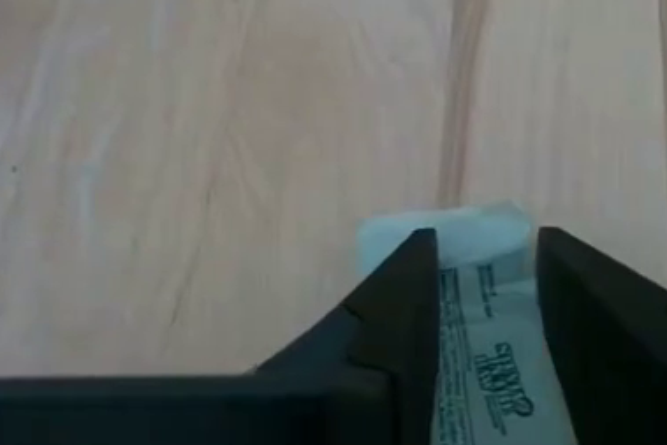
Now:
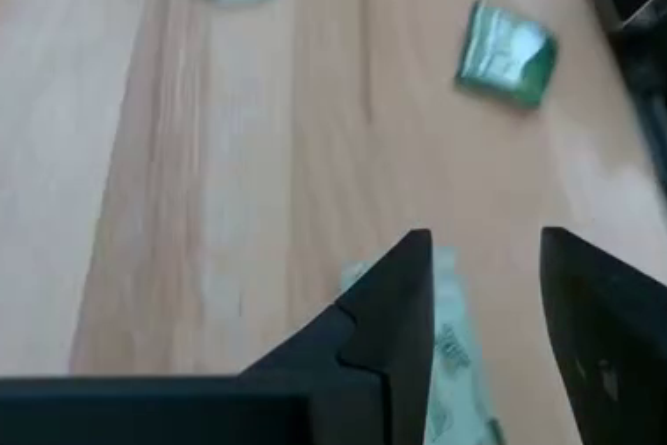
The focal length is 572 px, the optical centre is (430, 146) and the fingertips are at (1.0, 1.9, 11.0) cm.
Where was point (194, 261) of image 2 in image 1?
out of view
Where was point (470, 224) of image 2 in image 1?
out of view
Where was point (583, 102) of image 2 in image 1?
out of view
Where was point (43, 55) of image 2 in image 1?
out of view
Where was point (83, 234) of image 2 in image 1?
[658, 221]
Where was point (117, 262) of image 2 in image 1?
out of view
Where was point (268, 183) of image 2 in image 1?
out of view
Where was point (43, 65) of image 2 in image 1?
[565, 8]
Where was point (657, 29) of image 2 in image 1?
out of view
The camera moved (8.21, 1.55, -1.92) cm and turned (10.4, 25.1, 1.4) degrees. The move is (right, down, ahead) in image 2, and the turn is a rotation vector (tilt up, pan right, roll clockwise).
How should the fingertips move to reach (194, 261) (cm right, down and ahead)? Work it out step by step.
In image 1: out of view, so can't triangulate
Depth ≈ 15.0 cm
Right of the camera = (x − centre x) × depth / focal length = (194 − 430) × 15.0 / 572 = -6.2 cm
Down from the camera = (y − centre y) × depth / focal length = (261 − 146) × 15.0 / 572 = 3.0 cm
Offset = (right, down, depth) − fingertips = (-6.2, 3.0, 15.0) − (1.0, 1.9, 11.0) = (-7.2, 1.1, 4.0) cm
Between the fingers? no
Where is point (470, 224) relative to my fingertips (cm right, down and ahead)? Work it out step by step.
In image 1: out of view, so can't triangulate
Depth ≈ 19.2 cm
Right of the camera = (x − centre x) × depth / focal length = (470 − 430) × 19.2 / 572 = 1.3 cm
Down from the camera = (y − centre y) × depth / focal length = (224 − 146) × 19.2 / 572 = 2.6 cm
Offset = (right, down, depth) − fingertips = (1.3, 2.6, 19.2) − (1.0, 1.9, 11.0) = (0.3, 0.7, 8.2) cm
Between the fingers? no
